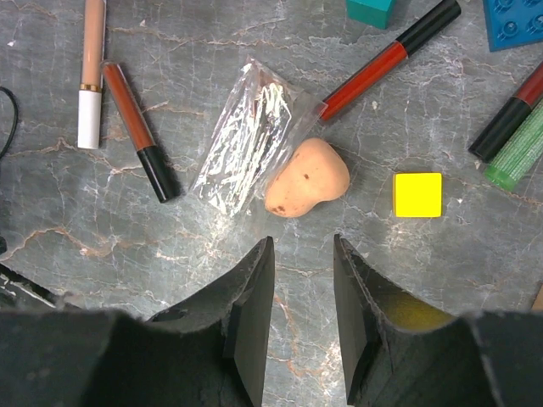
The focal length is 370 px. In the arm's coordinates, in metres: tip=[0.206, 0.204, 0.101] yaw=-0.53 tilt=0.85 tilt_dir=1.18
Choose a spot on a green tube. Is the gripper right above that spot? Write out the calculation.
Green tube: at (512, 163)
Where the gripper would land: (327, 222)
Gap right in the picture: about 0.107 m
Gap up in the picture: about 0.037 m
Picture right, in the arm's axes = (cos(yaw), sin(yaw)) = (cos(-0.53), sin(-0.53)) = (0.863, -0.506)
Picture up, in the arm's axes = (-sin(yaw), cos(yaw)) = (0.506, 0.863)
Move = gap right * picture right + gap up * picture up = 0.107 * (0.863, -0.506) + 0.037 * (0.506, 0.863) = (0.111, -0.022) m
New position = tip + move = (0.206, 0.204) + (0.111, -0.022) = (0.317, 0.182) m
Distance to move = sqrt(0.111^2 + (-0.022)^2) = 0.113 m
Lined up (within 0.02 m)? 0.113 >= 0.02, so no
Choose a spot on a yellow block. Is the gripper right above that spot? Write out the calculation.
Yellow block: at (417, 186)
Where the gripper would land: (327, 222)
Gap right in the picture: about 0.054 m
Gap up in the picture: about 0.024 m
Picture right, in the arm's axes = (cos(yaw), sin(yaw)) = (cos(-0.53), sin(-0.53)) = (0.863, -0.506)
Picture up, in the arm's axes = (-sin(yaw), cos(yaw)) = (0.506, 0.863)
Move = gap right * picture right + gap up * picture up = 0.054 * (0.863, -0.506) + 0.024 * (0.506, 0.863) = (0.059, -0.007) m
New position = tip + move = (0.206, 0.204) + (0.059, -0.007) = (0.265, 0.197) m
Distance to move = sqrt(0.059^2 + (-0.007)^2) = 0.059 m
Lined up (within 0.02 m)? 0.059 >= 0.02, so no
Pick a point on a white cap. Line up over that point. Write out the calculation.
White cap: at (90, 97)
Where the gripper would land: (327, 222)
Gap right in the picture: about -0.161 m
Gap up in the picture: about 0.084 m
Picture right, in the arm's axes = (cos(yaw), sin(yaw)) = (cos(-0.53), sin(-0.53)) = (0.863, -0.506)
Picture up, in the arm's axes = (-sin(yaw), cos(yaw)) = (0.506, 0.863)
Move = gap right * picture right + gap up * picture up = -0.161 * (0.863, -0.506) + 0.084 * (0.506, 0.863) = (-0.096, 0.154) m
New position = tip + move = (0.206, 0.204) + (-0.096, 0.154) = (0.110, 0.358) m
Distance to move = sqrt((-0.096)^2 + 0.154^2) = 0.181 m
Already lined up (within 0.02 m)? 0.181 >= 0.02, so no
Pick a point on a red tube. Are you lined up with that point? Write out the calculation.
Red tube: at (392, 55)
Where the gripper would land: (327, 222)
Gap right in the picture: about 0.040 m
Gap up in the picture: about 0.101 m
Picture right, in the arm's axes = (cos(yaw), sin(yaw)) = (cos(-0.53), sin(-0.53)) = (0.863, -0.506)
Picture up, in the arm's axes = (-sin(yaw), cos(yaw)) = (0.506, 0.863)
Move = gap right * picture right + gap up * picture up = 0.040 * (0.863, -0.506) + 0.101 * (0.506, 0.863) = (0.086, 0.067) m
New position = tip + move = (0.206, 0.204) + (0.086, 0.067) = (0.292, 0.271) m
Distance to move = sqrt(0.086^2 + 0.067^2) = 0.109 m
Lined up (within 0.02 m)? 0.109 >= 0.02, so no
